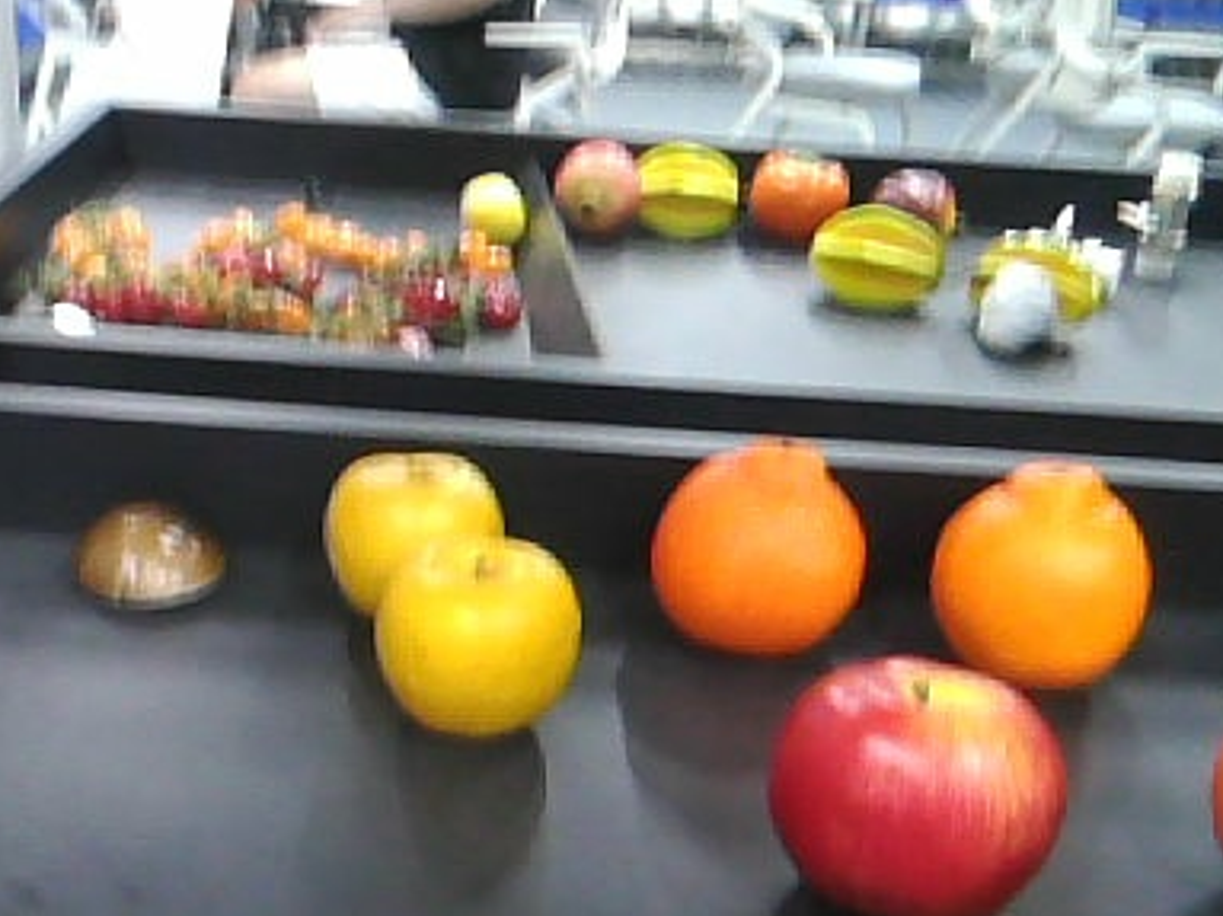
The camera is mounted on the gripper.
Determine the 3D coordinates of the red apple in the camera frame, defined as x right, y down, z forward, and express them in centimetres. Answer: [13.1, -45.4, 146.4]
